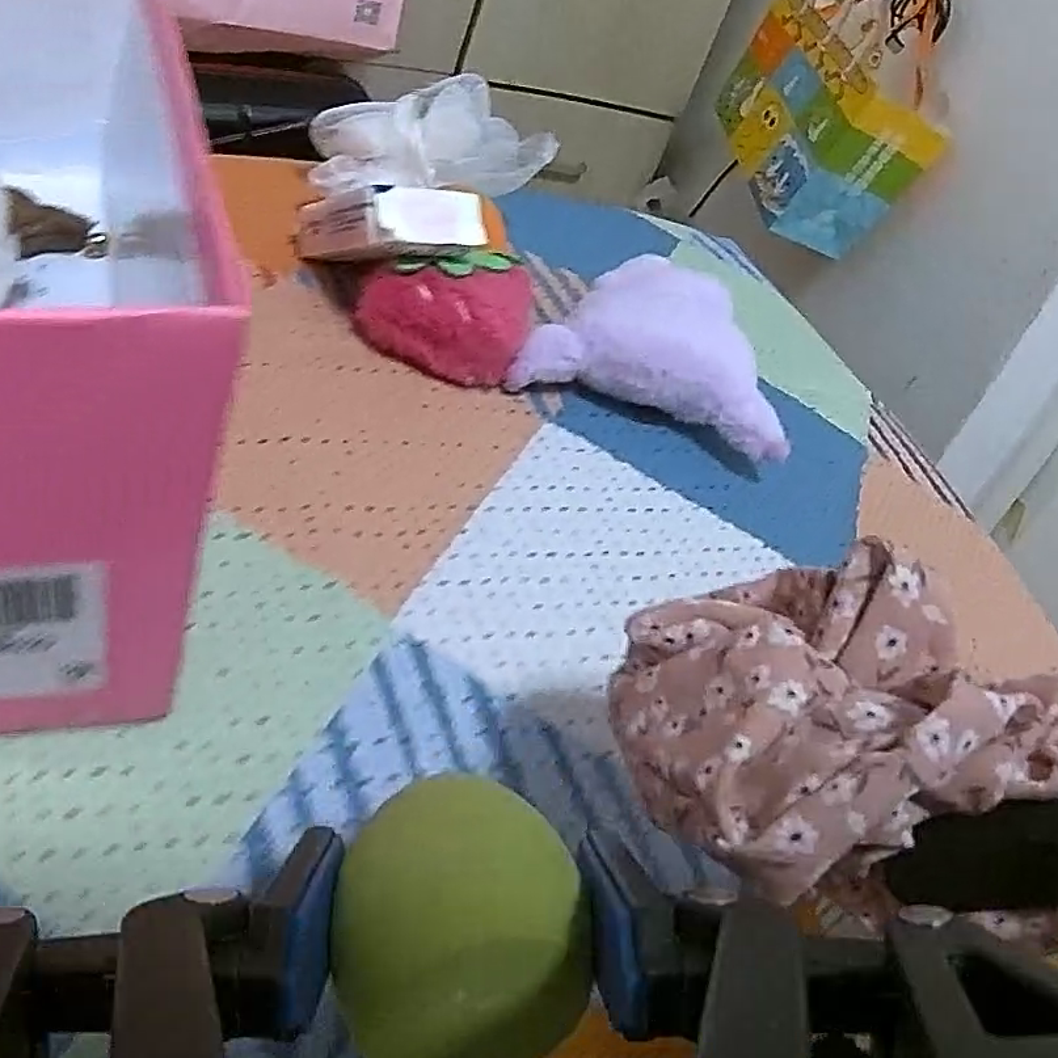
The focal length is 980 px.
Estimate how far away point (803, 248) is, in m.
1.04
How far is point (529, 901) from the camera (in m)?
0.12
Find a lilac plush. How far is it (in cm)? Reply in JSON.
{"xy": [671, 348], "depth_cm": 34.7}
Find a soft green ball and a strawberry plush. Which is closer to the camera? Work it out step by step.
Soft green ball: pixel (458, 931), depth ≈ 12.2 cm
Strawberry plush: pixel (449, 308), depth ≈ 32.9 cm
Depths: 12.2 < 32.9
Closer: soft green ball
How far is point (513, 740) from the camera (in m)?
0.25
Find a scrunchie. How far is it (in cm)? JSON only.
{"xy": [848, 721], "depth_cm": 14.8}
